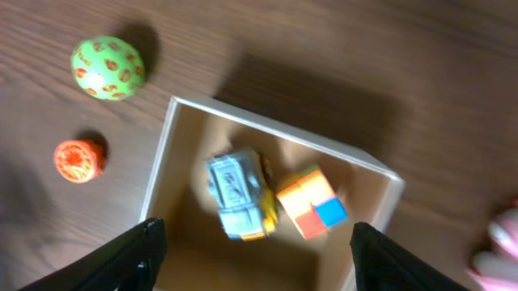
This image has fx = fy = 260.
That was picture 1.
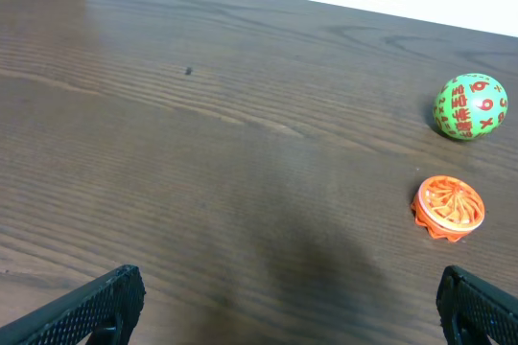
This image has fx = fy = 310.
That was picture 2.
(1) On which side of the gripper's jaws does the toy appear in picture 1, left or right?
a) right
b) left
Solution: b
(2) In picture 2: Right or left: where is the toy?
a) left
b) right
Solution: b
